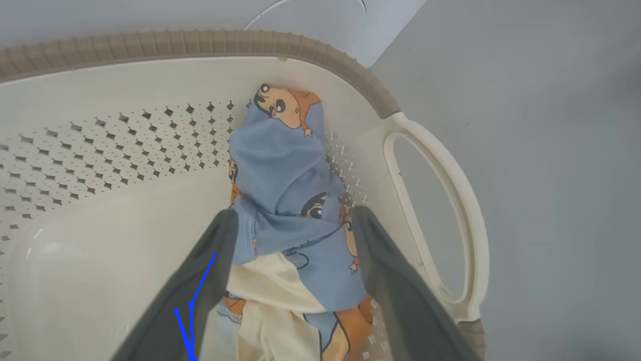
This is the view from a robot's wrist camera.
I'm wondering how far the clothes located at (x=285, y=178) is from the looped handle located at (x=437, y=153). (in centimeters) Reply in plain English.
The distance separating the looped handle located at (x=437, y=153) and the clothes located at (x=285, y=178) is roughly 8.0 centimetres.

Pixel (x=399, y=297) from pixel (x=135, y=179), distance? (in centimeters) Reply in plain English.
Between pixel (x=399, y=297) and pixel (x=135, y=179), the distance is 21.9 centimetres.

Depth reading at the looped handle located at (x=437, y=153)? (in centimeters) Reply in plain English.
The depth of the looped handle located at (x=437, y=153) is 14.5 centimetres.

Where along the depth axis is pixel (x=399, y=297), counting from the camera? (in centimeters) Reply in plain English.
Judging by eye, pixel (x=399, y=297) is 7.3 centimetres from the camera.

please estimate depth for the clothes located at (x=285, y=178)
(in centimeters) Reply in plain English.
The camera's distance to the clothes located at (x=285, y=178) comes out to 16.3 centimetres.

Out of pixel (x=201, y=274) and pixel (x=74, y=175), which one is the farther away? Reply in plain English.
Of pixel (x=201, y=274) and pixel (x=74, y=175), the one sitting further away is pixel (x=74, y=175).

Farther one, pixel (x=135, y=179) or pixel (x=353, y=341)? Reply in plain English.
Between pixel (x=135, y=179) and pixel (x=353, y=341), the one lying at greater depth is pixel (x=135, y=179).

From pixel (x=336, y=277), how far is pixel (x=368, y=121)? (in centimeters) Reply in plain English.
Pixel (x=368, y=121) lies at a distance from pixel (x=336, y=277) of about 9.0 centimetres.

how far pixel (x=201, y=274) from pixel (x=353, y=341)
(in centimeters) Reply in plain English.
Straight-line distance, pixel (x=201, y=274) to pixel (x=353, y=341): 13.0 centimetres.

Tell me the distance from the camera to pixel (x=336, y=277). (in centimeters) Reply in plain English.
The z-distance from the camera to pixel (x=336, y=277) is 16.7 centimetres.

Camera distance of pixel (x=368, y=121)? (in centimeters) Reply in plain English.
Relative to the camera, pixel (x=368, y=121) sits at a depth of 16.5 centimetres.

